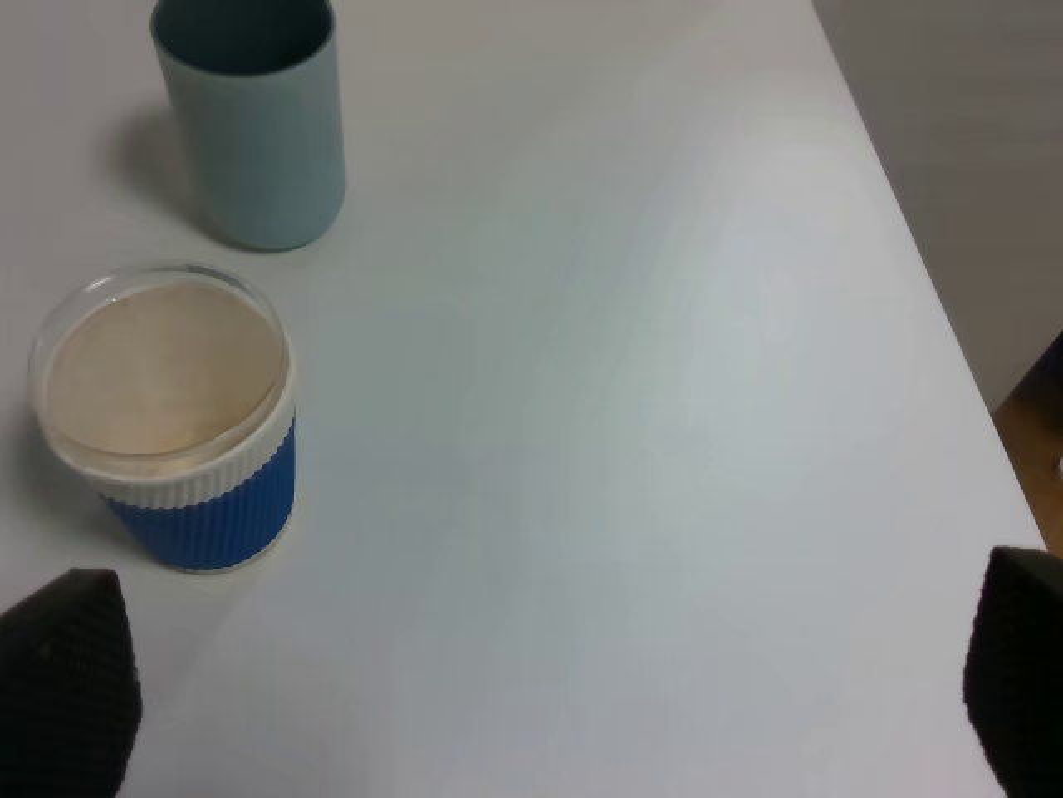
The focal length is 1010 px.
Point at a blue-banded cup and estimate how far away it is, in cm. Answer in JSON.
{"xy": [190, 491], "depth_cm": 29.2}
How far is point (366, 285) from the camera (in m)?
0.45
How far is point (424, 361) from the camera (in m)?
0.42
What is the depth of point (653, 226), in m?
0.49
